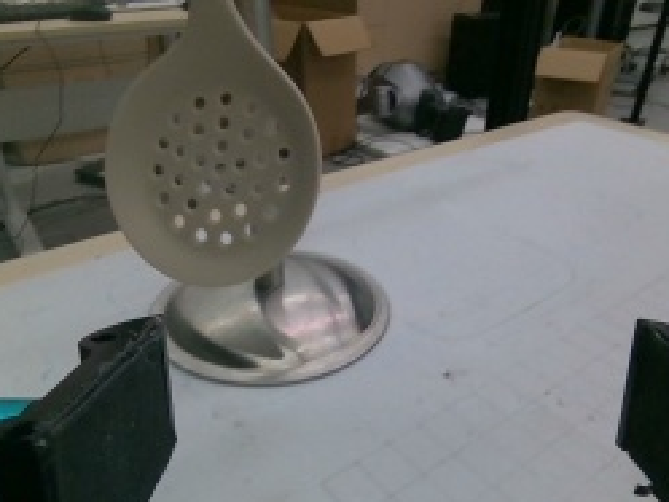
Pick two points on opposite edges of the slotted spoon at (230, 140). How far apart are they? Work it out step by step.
True size ≈ 9.9 cm
Endpoints: (145, 257), (281, 70)
Apparent size = sqrt((281 - 145)^2 + (257 - 70)^2) = 231 px
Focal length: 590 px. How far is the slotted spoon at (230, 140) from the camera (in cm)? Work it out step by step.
Distance = focal length * true size / apparent size = 590 * 9.9 / 231 = 25.3 cm
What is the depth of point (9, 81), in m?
1.720
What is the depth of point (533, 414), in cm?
29.4
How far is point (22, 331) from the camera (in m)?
0.348
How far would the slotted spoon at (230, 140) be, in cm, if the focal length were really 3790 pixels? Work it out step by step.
Distance = focal length * true size / apparent size = 3790 * 9.9 / 231 = 162.4 cm
